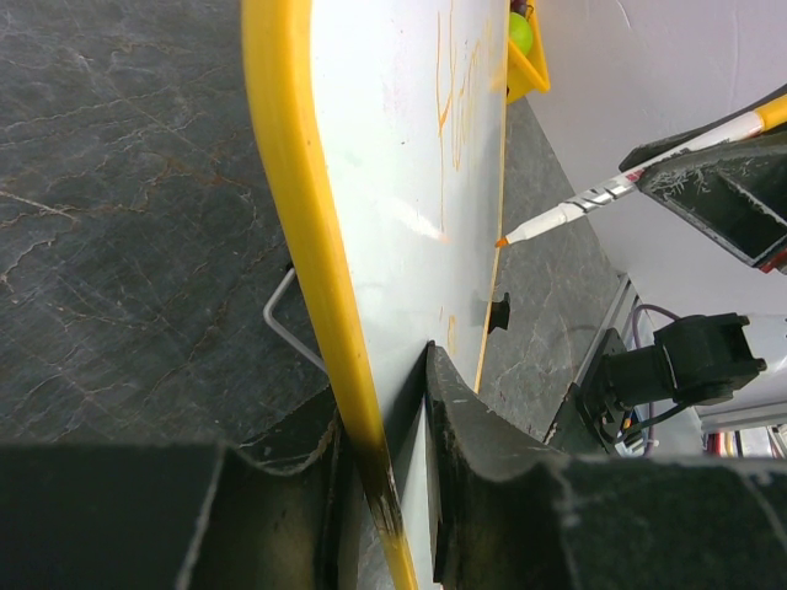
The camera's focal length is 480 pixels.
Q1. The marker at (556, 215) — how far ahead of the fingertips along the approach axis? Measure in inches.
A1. 3.8 in.

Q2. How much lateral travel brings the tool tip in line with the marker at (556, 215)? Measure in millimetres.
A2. 77 mm right.

